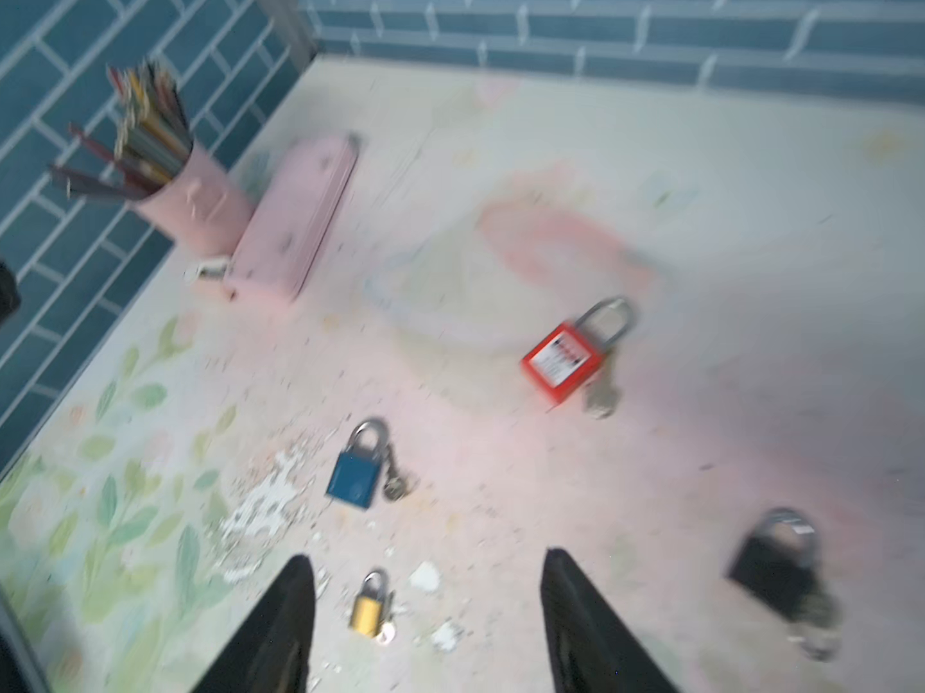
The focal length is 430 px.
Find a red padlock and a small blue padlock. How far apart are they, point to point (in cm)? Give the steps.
Red padlock: pixel (558, 365), depth ≈ 31.9 cm
Small blue padlock: pixel (357, 470), depth ≈ 34.5 cm
Difference in the image plane ≈ 17.2 cm
Depth difference = 34.5 - 31.9 = 2.6 cm
Distance = √(difference in the image plane² + depth difference²) = √(17.2² + 2.6²) = 17.4 cm
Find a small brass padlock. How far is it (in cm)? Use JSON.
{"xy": [374, 592], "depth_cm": 31.6}
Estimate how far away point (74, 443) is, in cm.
48.4
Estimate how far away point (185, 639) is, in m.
0.35
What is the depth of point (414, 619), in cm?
30.1
